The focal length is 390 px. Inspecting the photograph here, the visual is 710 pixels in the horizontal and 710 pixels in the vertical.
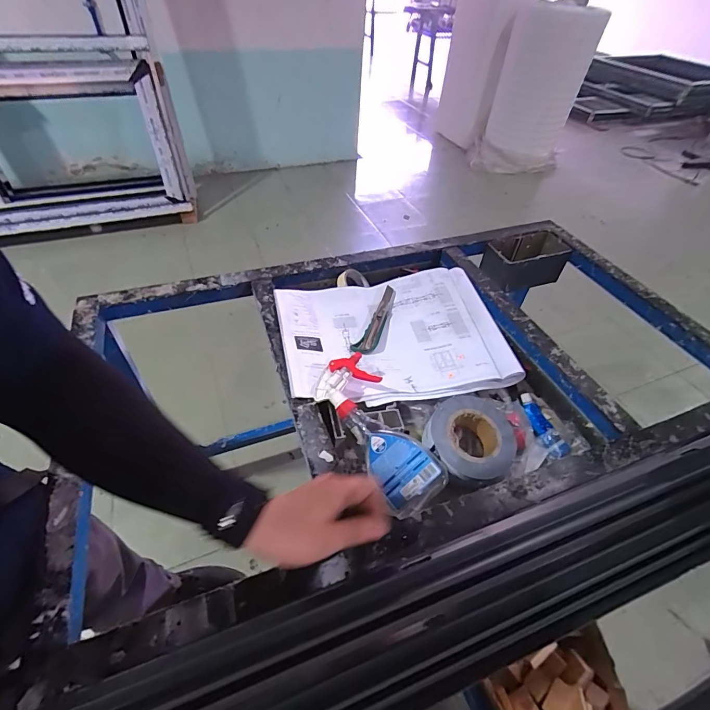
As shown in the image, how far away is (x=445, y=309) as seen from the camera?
0.822 m

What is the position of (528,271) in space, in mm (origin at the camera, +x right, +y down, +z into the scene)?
(462, -222, 1031)

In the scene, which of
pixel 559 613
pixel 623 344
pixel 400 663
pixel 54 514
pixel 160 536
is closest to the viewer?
pixel 400 663

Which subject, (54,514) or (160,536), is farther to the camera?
(160,536)

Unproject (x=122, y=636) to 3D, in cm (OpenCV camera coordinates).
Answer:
(-24.7, 29.9, 41.2)

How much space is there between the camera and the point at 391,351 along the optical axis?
77.1cm

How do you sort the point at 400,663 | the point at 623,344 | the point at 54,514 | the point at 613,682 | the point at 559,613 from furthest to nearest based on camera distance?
1. the point at 623,344
2. the point at 613,682
3. the point at 54,514
4. the point at 559,613
5. the point at 400,663

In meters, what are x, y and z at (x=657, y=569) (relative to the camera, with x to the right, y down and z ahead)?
(0.361, 0.256, 0.462)

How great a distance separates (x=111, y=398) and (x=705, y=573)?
5.747 feet

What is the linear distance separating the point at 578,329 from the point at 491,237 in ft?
4.122

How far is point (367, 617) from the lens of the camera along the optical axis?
0.356 meters

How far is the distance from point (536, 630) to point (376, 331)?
1.717ft

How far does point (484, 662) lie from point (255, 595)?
25.4 centimetres

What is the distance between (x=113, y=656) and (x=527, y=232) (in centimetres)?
118.0

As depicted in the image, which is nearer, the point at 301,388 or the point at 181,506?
the point at 181,506

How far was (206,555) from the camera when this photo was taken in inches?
47.26

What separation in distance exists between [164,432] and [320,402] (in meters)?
0.287

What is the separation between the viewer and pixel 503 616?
401mm

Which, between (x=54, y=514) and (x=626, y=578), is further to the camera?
(x=54, y=514)

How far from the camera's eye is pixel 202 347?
1.726 m

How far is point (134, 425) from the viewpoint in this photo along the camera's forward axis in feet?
1.205

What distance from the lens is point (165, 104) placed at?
89.86 inches

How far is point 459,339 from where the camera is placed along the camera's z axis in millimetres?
780
